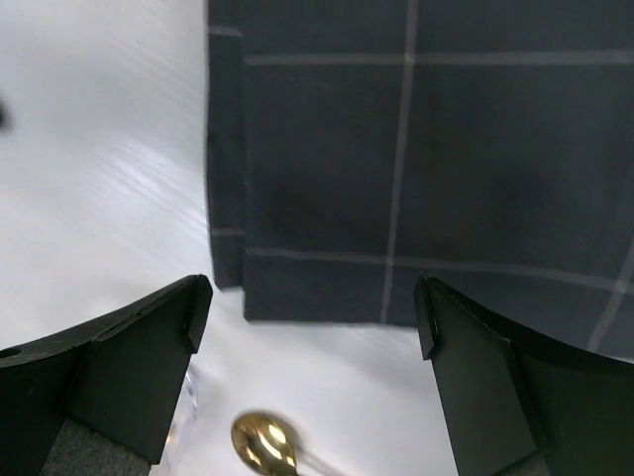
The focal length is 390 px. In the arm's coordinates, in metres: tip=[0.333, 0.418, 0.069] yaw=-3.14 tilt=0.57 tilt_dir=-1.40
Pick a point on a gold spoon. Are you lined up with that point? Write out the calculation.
Gold spoon: at (263, 440)
Where the gripper would land: (324, 247)
Error right in the picture ≈ -0.040 m
Error up in the picture ≈ -0.134 m
Picture right, in the arm's axes = (cos(yaw), sin(yaw)) = (cos(-3.14), sin(-3.14)) = (-1.000, -0.002)
Picture up, in the arm's axes = (-sin(yaw), cos(yaw)) = (0.002, -1.000)
Move = error right × picture right + error up × picture up = -0.040 × (-1.000, -0.002) + (-0.134) × (0.002, -1.000) = (0.040, 0.134) m
New position = tip + move = (0.333, 0.418) + (0.040, 0.134) = (0.373, 0.552) m
Distance to move = √(0.040² + 0.134²) = 0.140 m
Lined up (within 0.02 m)? 0.140 ≥ 0.02, so no
